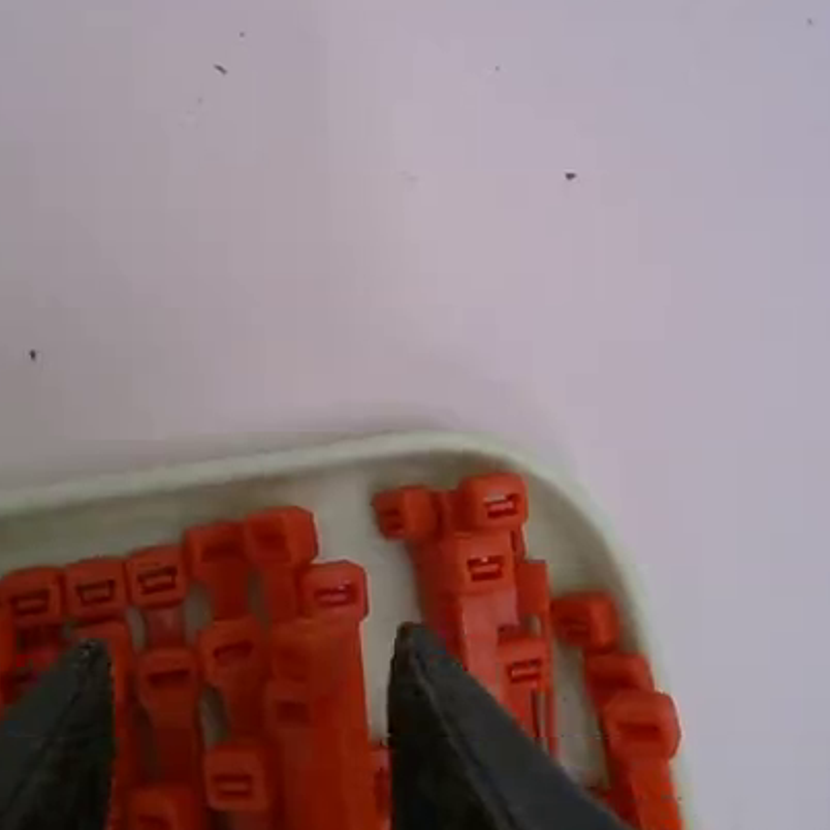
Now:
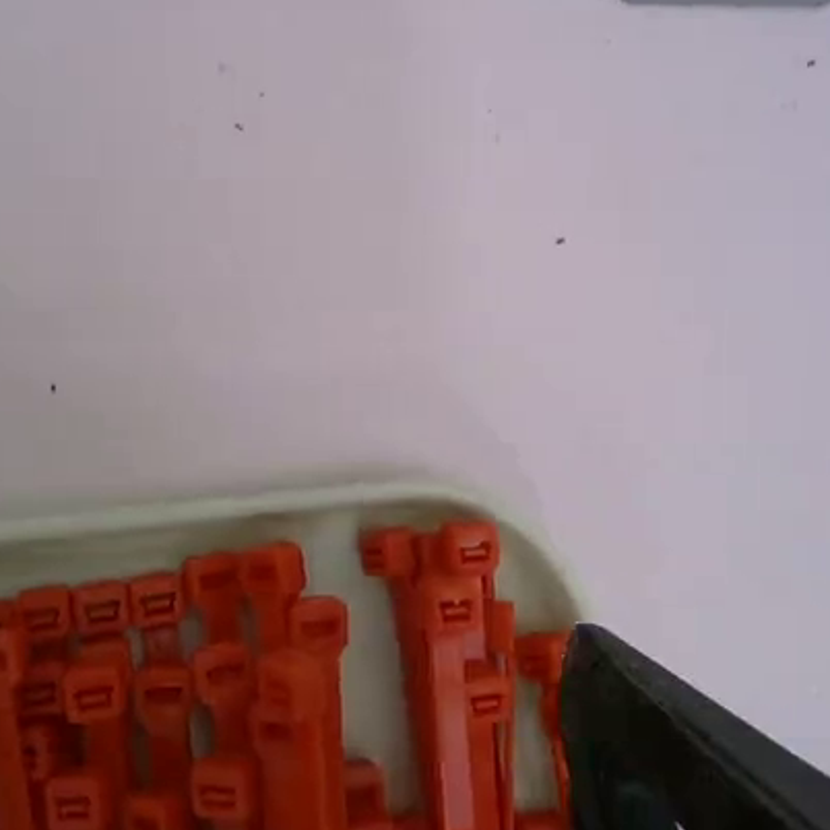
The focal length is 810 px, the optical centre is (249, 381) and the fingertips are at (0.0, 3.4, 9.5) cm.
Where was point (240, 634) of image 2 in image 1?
[248, 607]
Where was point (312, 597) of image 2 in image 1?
[326, 563]
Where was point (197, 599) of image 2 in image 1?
[198, 572]
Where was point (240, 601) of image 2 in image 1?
[247, 572]
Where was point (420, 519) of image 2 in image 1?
[439, 474]
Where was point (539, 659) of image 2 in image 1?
[579, 622]
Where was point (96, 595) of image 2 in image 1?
[88, 574]
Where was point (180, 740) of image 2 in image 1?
[189, 727]
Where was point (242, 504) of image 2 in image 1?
[241, 467]
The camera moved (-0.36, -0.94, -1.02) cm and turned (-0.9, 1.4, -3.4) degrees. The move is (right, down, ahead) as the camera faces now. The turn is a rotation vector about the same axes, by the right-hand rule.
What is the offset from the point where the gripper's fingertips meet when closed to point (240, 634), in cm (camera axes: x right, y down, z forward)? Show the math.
In image 1: (248, 607)
Lens distortion: small
With the camera's turn undone = (248, 607) rotated by (0.9, -1.4, 3.4) degrees = (215, 592)
Parallax in y = 592 − 634 = -42 px
Pixels from centre = 592 − 381 = 211 px
Depth = (focal length × move down − pixels from centre × move ahead) / parallax = (810 × (-0.94) − 211 × (-1.02)) / (-42) = (-761.4 − (-215.22)) / (-42) = -546.18 / (-42) = 13.0 cm
Right of the camera = (x − centre x) × depth / focal length = (240 − 249) × 13.0 / 810 = -0.1 cm
Down from the camera = (y − centre y) × depth / focal length = (634 − 381) × 13.0 / 810 = 4.1 cm
From the fingertips = (right, down, depth) − fingertips = (-0.1, 4.1, 13.0) − (0.0, 3.4, 9.5) = (-0.1, 0.7, 3.5) cm
Between the fingers? no
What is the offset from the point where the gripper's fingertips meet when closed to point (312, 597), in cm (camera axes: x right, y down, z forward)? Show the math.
In image 1: (326, 563)
Lens distortion: small
With the camera's turn undone = (326, 563) rotated by (0.9, -1.4, 3.4) degrees = (295, 553)
Parallax in y = 553 − 597 = -44 px
Pixels from centre = 553 − 381 = 172 px
Depth = (focal length × move down − pixels from centre × move ahead) / parallax = (810 × (-0.94) − 172 × (-1.02)) / (-44) = (-761.4 − (-175.44)) / (-44) = -585.96 / (-44) = 13.3 cm
Right of the camera = (x − centre x) × depth / focal length = (312 − 249) × 13.3 / 810 = 1.0 cm
Down from the camera = (y − centre y) × depth / focal length = (597 − 381) × 13.3 / 810 = 3.5 cm
From the fingertips = (right, down, depth) − fingertips = (1.0, 3.5, 13.3) − (0.0, 3.4, 9.5) = (1.0, 0.1, 3.8) cm
Between the fingers? no
